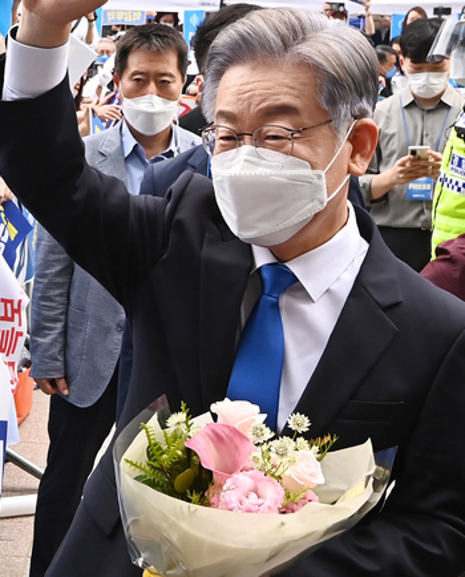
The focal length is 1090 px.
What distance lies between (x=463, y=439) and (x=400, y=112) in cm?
470

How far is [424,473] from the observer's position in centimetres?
186

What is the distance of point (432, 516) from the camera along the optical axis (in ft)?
6.16

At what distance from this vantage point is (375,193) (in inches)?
218

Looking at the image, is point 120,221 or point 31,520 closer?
point 120,221

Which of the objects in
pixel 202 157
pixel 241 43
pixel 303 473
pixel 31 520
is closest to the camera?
pixel 303 473

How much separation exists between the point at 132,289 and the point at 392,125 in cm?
460

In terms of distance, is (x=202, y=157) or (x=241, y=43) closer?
(x=241, y=43)

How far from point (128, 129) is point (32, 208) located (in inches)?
93.2

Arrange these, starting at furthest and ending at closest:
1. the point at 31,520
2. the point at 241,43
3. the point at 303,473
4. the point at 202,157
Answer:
1. the point at 31,520
2. the point at 202,157
3. the point at 241,43
4. the point at 303,473

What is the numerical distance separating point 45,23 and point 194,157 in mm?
1740

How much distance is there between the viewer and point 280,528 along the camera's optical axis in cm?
148

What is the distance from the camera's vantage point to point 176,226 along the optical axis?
6.47 ft

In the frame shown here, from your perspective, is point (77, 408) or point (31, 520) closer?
point (77, 408)

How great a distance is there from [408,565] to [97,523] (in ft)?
1.80

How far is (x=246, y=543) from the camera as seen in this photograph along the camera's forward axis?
1.47 m

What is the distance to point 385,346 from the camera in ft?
6.05

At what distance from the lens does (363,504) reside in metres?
1.59

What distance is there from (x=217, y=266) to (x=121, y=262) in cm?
18

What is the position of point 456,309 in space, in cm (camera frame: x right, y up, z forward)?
(39, -4, 193)

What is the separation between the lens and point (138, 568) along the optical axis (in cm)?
186

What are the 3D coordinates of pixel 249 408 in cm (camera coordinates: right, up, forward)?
(2, -17, 155)

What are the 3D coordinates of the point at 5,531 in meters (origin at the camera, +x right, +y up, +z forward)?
(-1.03, -1.10, 4.86)
